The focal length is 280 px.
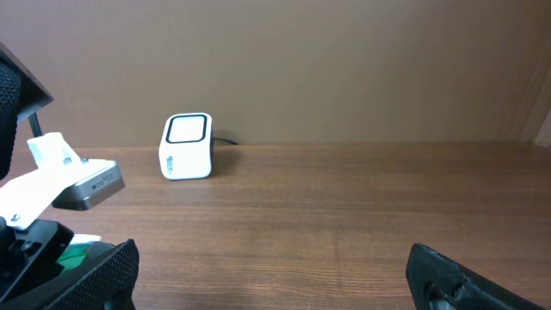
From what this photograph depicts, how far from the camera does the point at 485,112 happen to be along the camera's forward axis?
58.5cm

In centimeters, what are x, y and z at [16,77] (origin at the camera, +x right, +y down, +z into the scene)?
(-12.4, -3.7, 13.4)

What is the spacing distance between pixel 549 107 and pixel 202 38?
0.723 metres

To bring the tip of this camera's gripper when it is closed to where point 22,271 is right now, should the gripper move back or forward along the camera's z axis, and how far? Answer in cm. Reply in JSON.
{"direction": "forward", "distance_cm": 5.7}

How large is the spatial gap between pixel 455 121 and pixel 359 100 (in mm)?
217

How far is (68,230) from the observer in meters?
0.177

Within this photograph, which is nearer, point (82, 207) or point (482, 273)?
point (82, 207)

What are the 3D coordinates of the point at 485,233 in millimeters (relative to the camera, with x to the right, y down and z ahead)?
(278, 104, 360)

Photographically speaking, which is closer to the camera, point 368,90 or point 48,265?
point 48,265

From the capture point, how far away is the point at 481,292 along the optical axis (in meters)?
0.063

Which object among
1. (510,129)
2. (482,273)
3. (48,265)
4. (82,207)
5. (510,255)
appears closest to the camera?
(48,265)

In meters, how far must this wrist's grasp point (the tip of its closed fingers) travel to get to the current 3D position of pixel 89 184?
0.179

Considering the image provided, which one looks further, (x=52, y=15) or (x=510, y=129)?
(x=510, y=129)

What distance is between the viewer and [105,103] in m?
0.614

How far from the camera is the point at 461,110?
586 millimetres

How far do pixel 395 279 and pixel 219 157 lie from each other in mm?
397

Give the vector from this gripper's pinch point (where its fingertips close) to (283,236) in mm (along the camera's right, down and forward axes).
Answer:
(14, 74, 273)

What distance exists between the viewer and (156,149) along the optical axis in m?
0.633

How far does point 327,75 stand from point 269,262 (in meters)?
0.390

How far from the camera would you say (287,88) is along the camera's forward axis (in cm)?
58.2

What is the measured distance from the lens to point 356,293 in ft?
0.945

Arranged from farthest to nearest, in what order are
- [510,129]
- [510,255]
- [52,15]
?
1. [510,129]
2. [52,15]
3. [510,255]

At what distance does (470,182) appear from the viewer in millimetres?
471

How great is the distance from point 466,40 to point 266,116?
41.3 cm

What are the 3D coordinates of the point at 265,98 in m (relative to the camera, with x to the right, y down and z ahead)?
(-0.016, -0.117, 0.593)

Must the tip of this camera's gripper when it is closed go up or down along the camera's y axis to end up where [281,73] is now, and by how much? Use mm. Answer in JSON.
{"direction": "up", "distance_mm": 198}

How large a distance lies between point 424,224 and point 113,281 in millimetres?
397
